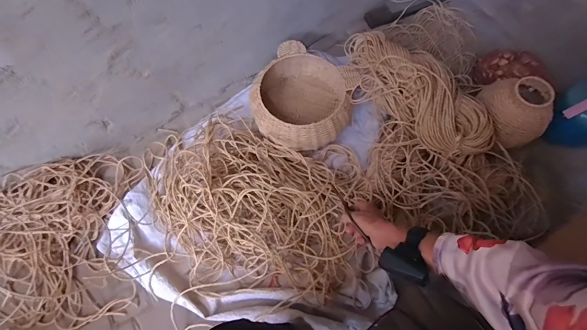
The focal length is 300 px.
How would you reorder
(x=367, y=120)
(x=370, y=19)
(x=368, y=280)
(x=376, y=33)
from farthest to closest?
(x=370, y=19) > (x=367, y=120) > (x=376, y=33) > (x=368, y=280)

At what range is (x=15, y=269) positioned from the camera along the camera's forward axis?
81.7 centimetres

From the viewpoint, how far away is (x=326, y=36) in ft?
3.74

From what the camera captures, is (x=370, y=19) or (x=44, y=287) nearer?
(x=44, y=287)

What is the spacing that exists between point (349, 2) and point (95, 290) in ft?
4.09

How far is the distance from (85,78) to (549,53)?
5.076 ft

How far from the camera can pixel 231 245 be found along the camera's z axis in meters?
0.79

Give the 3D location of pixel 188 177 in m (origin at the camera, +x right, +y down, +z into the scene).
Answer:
(-0.288, 0.034, 0.824)

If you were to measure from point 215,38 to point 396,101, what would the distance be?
0.53 metres

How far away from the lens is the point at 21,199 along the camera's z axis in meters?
0.83

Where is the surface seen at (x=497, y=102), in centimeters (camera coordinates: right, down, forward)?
(52.5, -16.2, 77.0)

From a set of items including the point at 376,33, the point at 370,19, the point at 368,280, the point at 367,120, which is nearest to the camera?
the point at 368,280

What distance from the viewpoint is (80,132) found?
0.84 metres

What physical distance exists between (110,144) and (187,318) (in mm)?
569

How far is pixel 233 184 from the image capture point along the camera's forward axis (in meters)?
0.80

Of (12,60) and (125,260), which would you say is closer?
(12,60)

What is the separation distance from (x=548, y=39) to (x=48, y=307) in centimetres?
180.1

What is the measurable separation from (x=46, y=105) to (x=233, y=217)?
516 millimetres

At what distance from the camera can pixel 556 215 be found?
0.69 metres

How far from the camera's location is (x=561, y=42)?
3.448 feet

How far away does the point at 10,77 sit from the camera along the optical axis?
615mm

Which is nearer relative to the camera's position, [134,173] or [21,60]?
[21,60]

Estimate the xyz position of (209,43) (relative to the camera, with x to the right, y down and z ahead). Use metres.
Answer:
(-0.240, -0.349, 0.859)
